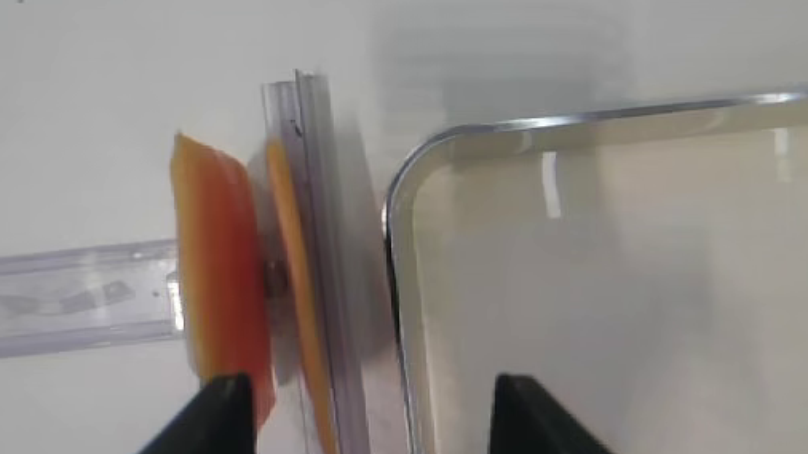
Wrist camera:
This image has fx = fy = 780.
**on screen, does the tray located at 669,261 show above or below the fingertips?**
Above.

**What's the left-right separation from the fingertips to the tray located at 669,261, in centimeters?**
Right 10.7 centimeters.

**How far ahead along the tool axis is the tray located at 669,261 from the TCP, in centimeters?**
Around 14.9 centimeters.

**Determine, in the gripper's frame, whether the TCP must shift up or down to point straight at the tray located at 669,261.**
Down.

